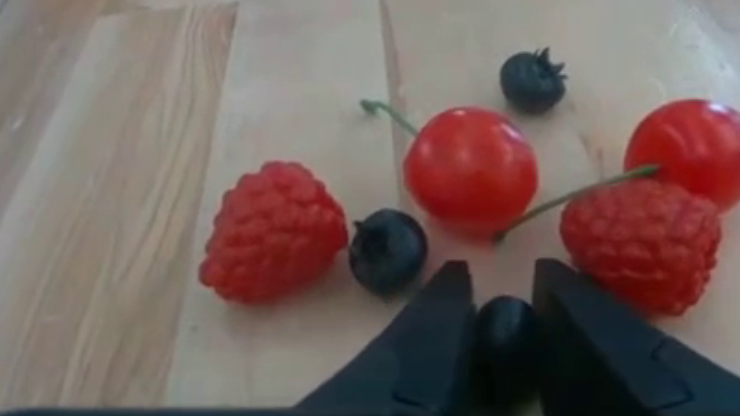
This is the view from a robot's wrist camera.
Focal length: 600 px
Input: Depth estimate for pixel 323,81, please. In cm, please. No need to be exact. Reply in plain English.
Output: The distance between the lens and pixel 323,81 is 16 cm.
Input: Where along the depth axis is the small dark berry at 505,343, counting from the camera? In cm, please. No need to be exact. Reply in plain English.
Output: The small dark berry at 505,343 appears at a camera distance of 9 cm.
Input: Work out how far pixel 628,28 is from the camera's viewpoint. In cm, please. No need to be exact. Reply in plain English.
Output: From the viewpoint of this photo, pixel 628,28 is 16 cm away.
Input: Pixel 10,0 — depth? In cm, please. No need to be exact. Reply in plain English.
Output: The distance between the lens and pixel 10,0 is 21 cm.
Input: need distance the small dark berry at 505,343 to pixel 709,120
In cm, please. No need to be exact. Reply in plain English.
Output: Straight-line distance, the small dark berry at 505,343 to pixel 709,120: 6 cm.
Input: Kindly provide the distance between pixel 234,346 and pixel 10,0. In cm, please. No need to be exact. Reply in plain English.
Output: Pixel 10,0 lies at a distance from pixel 234,346 of about 16 cm.
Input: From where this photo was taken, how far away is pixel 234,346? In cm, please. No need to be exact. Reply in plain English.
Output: Pixel 234,346 sits 11 cm from the camera.
